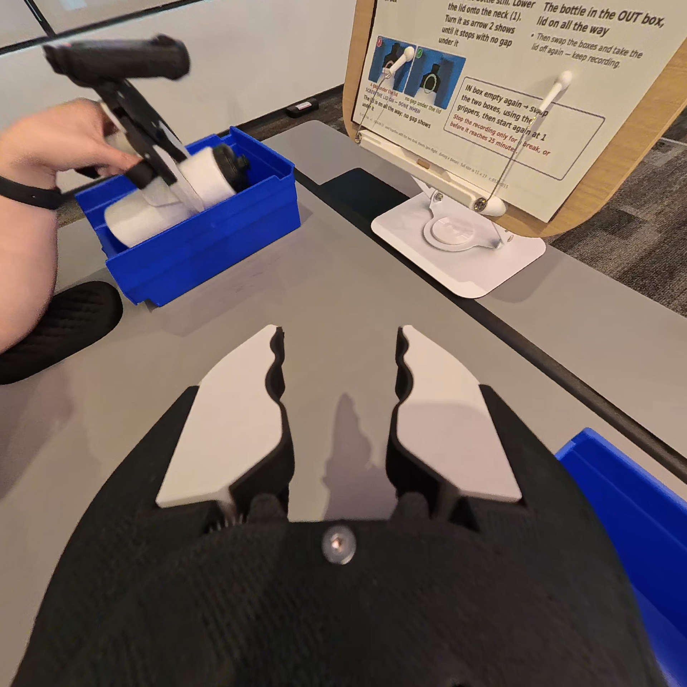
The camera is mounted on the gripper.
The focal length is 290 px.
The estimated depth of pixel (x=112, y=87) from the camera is 30.6 centimeters.
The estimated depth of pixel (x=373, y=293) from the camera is 40.4 centimeters.
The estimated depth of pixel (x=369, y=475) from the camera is 28.1 centimeters.
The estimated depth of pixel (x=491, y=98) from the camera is 24.6 centimeters.
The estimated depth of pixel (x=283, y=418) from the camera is 8.1 centimeters.
